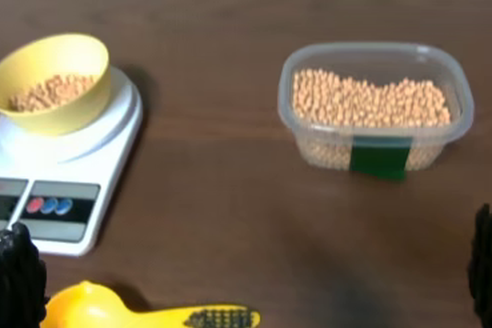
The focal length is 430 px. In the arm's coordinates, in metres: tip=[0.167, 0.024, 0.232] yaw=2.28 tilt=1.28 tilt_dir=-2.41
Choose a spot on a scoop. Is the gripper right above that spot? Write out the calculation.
Scoop: pixel (102, 319)
Spot straight below the gripper: below the image
Error right in the image ~ -0.123 m
Error up in the image ~ 0.083 m
Image right, in the arm's axes = (cos(yaw), sin(yaw)) = (cos(2.28), sin(2.28)) = (-0.651, 0.759)
Image up, in the arm's axes = (-sin(yaw), cos(yaw)) = (-0.759, -0.651)
Move = error right * image right + error up * image up = -0.123 * (-0.651, 0.759) + 0.083 * (-0.759, -0.651) = (0.017, -0.147) m
Goal = tip + move = (0.167, 0.024) + (0.017, -0.147) = (0.184, -0.123) m
Distance to move = sqrt(0.017**2 + (-0.147)**2) = 0.148 m
Lined up (within 0.02 m)? 0.148 >= 0.02, so no
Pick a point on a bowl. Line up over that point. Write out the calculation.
Bowl: pixel (3, 79)
Spot straight below the gripper: below the image
Error right in the image ~ -0.258 m
Error up in the image ~ 0.294 m
Image right, in the arm's axes = (cos(yaw), sin(yaw)) = (cos(2.28), sin(2.28)) = (-0.651, 0.759)
Image up, in the arm's axes = (-sin(yaw), cos(yaw)) = (-0.759, -0.651)
Move = error right * image right + error up * image up = -0.258 * (-0.651, 0.759) + 0.294 * (-0.759, -0.651) = (-0.055, -0.387) m
Goal = tip + move = (0.167, 0.024) + (-0.055, -0.387) = (0.112, -0.363) m
Distance to move = sqrt((-0.055)**2 + (-0.387)**2) = 0.391 m
Already lined up (within 0.02 m)? 0.391 >= 0.02, so no
